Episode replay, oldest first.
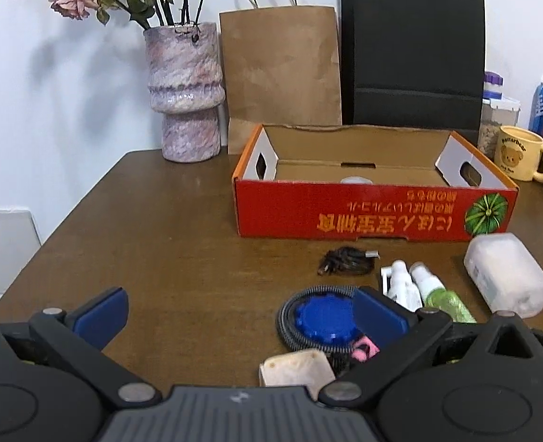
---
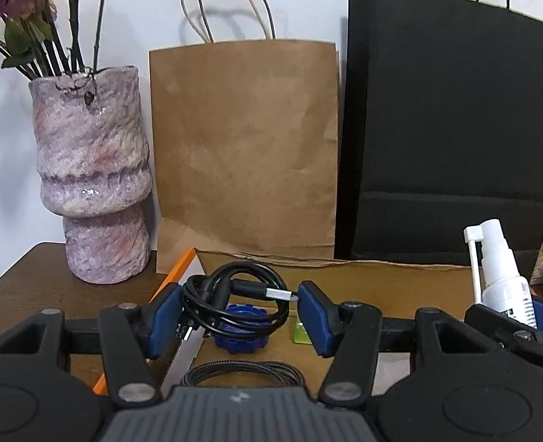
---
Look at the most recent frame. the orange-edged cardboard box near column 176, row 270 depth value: 28.9 centimetres
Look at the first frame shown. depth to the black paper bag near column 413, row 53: 50.5 centimetres
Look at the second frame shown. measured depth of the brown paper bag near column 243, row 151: 35.5 centimetres
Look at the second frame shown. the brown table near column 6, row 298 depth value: 32.6 centimetres
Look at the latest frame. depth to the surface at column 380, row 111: 29.4 centimetres
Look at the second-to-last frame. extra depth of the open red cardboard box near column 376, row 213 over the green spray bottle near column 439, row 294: 9.8 centimetres
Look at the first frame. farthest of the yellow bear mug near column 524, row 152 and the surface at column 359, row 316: The yellow bear mug near column 524, row 152
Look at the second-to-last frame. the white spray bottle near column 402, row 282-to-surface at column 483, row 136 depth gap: 29.8 centimetres
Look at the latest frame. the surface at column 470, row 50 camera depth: 26.7 centimetres
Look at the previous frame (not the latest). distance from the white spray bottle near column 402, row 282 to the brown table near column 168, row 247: 24.7 centimetres
